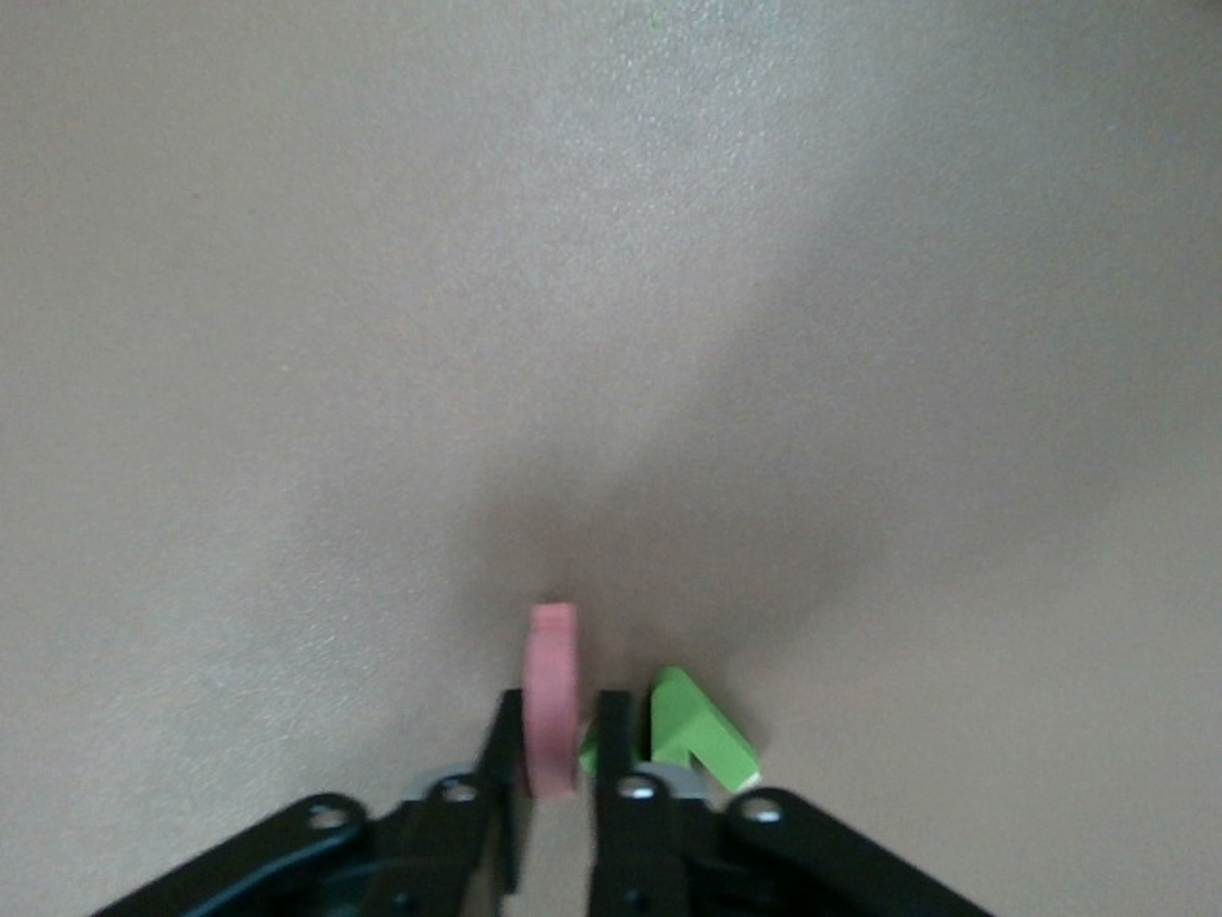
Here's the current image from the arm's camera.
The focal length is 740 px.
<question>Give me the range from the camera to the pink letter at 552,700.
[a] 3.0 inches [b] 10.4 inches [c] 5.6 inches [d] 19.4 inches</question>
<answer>c</answer>
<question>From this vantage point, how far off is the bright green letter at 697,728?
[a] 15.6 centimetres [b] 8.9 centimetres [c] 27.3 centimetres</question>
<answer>a</answer>
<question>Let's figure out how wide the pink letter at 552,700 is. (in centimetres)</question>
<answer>1.1 centimetres.</answer>
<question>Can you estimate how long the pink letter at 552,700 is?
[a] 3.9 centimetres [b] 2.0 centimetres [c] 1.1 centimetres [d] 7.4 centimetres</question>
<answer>a</answer>
